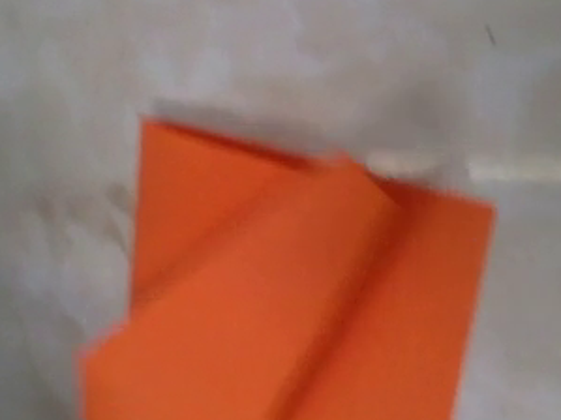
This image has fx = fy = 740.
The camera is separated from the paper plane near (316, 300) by 16 cm.
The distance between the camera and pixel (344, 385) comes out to 16 cm.
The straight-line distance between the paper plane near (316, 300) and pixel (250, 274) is 2 cm.
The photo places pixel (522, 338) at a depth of 13 cm.
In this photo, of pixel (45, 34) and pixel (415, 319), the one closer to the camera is pixel (415, 319).
